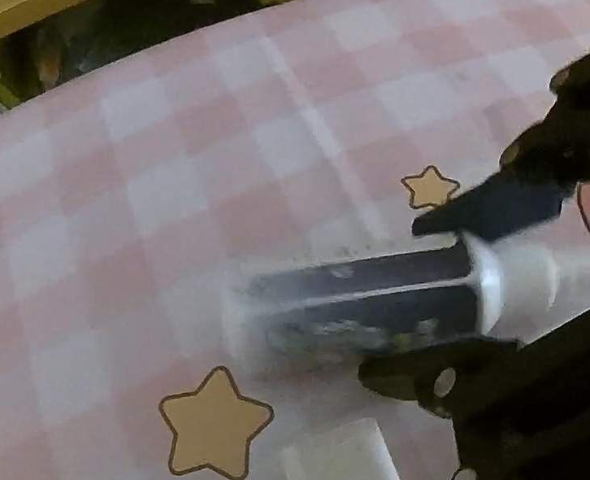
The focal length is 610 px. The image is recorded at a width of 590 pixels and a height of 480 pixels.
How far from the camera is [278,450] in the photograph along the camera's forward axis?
171 millimetres

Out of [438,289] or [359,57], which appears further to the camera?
[359,57]

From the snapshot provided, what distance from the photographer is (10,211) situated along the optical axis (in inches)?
9.15

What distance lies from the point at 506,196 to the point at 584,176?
2.2 centimetres

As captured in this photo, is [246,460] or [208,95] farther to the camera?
[208,95]

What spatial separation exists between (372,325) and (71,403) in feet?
0.338

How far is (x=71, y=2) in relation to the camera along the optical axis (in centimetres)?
26.5

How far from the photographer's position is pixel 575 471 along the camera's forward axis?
84 mm

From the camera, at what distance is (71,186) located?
0.769 ft

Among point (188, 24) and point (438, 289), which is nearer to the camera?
point (438, 289)

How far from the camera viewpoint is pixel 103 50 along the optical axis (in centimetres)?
35.3

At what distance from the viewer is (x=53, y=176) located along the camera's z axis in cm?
23.9

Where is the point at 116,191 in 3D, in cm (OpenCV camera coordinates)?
(-6.9, -2.1, 23.0)

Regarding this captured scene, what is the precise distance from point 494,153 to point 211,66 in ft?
0.416

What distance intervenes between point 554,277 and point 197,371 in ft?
0.373

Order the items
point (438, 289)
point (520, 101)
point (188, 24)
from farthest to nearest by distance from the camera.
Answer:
point (188, 24) > point (520, 101) > point (438, 289)

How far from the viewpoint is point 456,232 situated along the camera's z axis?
167 millimetres

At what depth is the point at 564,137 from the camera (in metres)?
0.135

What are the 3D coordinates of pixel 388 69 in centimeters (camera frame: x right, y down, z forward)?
(3.8, -7.4, 25.0)

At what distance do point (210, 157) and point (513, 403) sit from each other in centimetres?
16.0

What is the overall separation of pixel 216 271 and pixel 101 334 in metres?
0.045

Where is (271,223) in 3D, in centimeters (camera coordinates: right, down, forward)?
(-0.8, -0.6, 21.3)

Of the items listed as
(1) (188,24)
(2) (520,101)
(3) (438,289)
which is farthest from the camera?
(1) (188,24)
